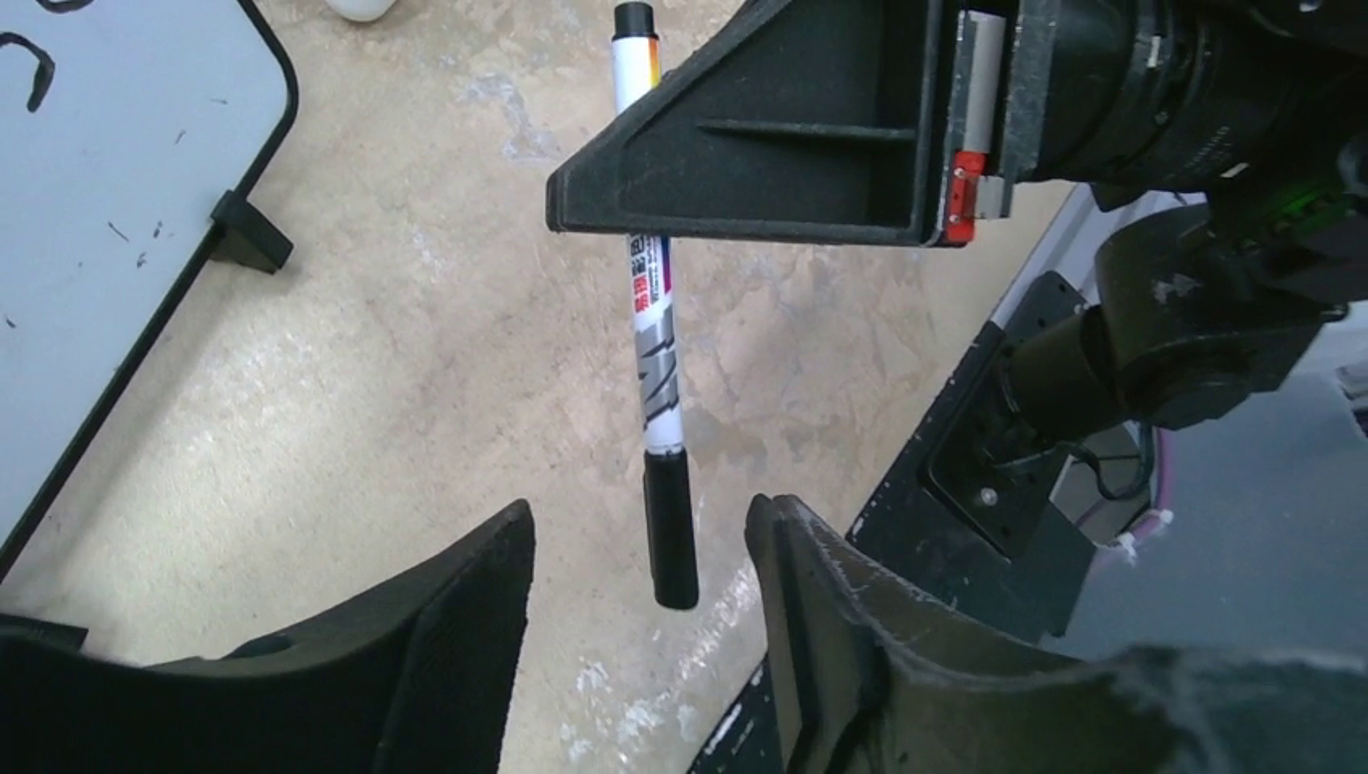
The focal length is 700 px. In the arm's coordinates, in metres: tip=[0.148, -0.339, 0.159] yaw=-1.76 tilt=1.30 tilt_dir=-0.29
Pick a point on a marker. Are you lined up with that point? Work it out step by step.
Marker: at (662, 374)
Where the gripper would land, going straight down: (540, 603)
Error right in the image ≈ -0.001 m
Error up in the image ≈ 0.029 m
Image right, in the arm's axes = (cos(yaw), sin(yaw)) = (cos(-1.76), sin(-1.76)) = (-0.188, -0.982)
Image up, in the arm's axes = (-sin(yaw), cos(yaw)) = (0.982, -0.188)
Move = error right × image right + error up × image up = -0.001 × (-0.188, -0.982) + 0.029 × (0.982, -0.188) = (0.029, -0.004) m
Goal = tip + move = (0.148, -0.339) + (0.029, -0.004) = (0.177, -0.343) m
Distance to move = √(0.029² + (-0.004)²) = 0.029 m
Lined up (within 0.02 m)? 0.029 ≥ 0.02, so no
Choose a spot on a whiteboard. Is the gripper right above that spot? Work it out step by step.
Whiteboard: at (149, 100)
Where the gripper would land, going straight down: (540, 603)
Error right in the image ≈ -0.152 m
Error up in the image ≈ 0.138 m
Image right, in the arm's axes = (cos(yaw), sin(yaw)) = (cos(-1.76), sin(-1.76)) = (-0.188, -0.982)
Image up, in the arm's axes = (-sin(yaw), cos(yaw)) = (0.982, -0.188)
Move = error right × image right + error up × image up = -0.152 × (-0.188, -0.982) + 0.138 × (0.982, -0.188) = (0.164, 0.123) m
Goal = tip + move = (0.148, -0.339) + (0.164, 0.123) = (0.312, -0.216) m
Distance to move = √(0.164² + 0.123²) = 0.205 m
Lined up (within 0.02 m)? 0.205 ≥ 0.02, so no
